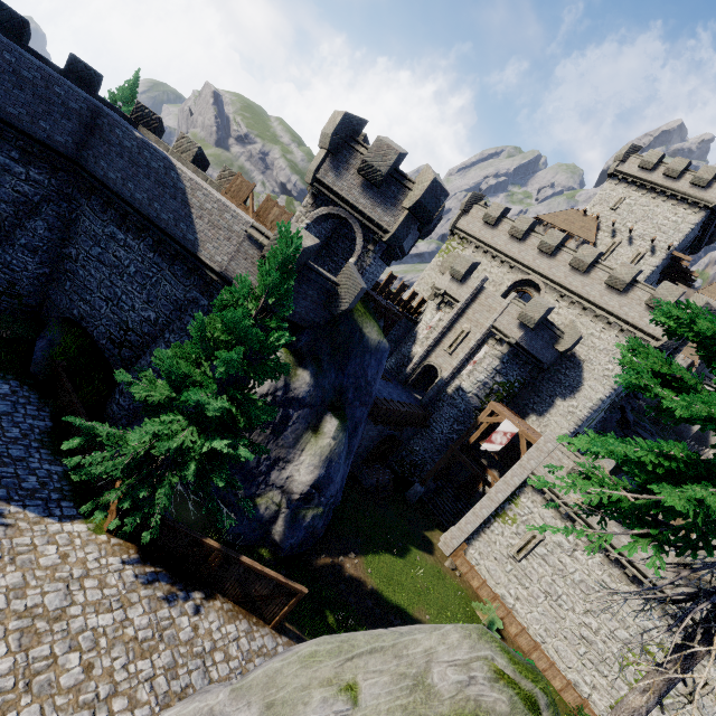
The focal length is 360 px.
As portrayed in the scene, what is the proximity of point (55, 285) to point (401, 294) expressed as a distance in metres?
22.4

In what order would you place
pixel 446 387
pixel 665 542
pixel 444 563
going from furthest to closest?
pixel 446 387 → pixel 444 563 → pixel 665 542

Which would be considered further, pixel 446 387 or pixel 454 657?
pixel 446 387

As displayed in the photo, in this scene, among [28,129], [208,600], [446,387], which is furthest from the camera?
[446,387]

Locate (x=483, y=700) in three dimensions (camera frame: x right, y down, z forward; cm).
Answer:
(188, 512, 535)

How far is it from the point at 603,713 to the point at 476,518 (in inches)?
424

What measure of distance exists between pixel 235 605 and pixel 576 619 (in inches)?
777

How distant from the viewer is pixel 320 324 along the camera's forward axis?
17062 mm

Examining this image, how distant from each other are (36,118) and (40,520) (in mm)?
15608

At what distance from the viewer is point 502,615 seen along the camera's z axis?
22.1 metres

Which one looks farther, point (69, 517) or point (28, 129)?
point (28, 129)

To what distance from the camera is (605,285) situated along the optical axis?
89.7 feet

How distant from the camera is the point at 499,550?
23.0 metres

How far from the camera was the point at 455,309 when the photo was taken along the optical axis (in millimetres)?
29219

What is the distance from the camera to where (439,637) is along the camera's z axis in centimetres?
592

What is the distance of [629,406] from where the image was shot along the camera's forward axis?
42.1 metres

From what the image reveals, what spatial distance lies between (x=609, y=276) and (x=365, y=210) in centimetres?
2070

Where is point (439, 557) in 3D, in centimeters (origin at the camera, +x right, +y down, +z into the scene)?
(533, 1313, 2355)

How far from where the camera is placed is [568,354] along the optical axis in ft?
92.6

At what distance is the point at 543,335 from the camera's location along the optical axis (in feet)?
86.3

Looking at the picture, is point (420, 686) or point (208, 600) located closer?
point (420, 686)

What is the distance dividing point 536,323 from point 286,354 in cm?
1860

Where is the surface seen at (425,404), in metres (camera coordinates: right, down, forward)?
(5.54, 3.80, 29.28)
